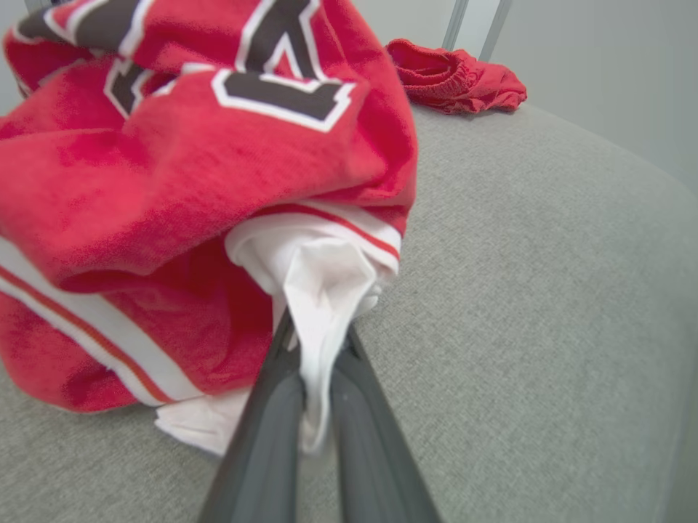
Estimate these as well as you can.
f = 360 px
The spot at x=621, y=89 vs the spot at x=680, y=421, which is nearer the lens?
the spot at x=680, y=421
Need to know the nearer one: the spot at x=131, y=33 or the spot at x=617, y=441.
the spot at x=131, y=33
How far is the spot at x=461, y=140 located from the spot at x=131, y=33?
29.7 centimeters
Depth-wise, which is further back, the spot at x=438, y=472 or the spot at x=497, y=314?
the spot at x=497, y=314
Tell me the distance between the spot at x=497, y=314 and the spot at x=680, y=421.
10.3 centimeters
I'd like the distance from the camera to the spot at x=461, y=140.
32.7 centimeters
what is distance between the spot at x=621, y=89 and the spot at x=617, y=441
100.4 centimeters
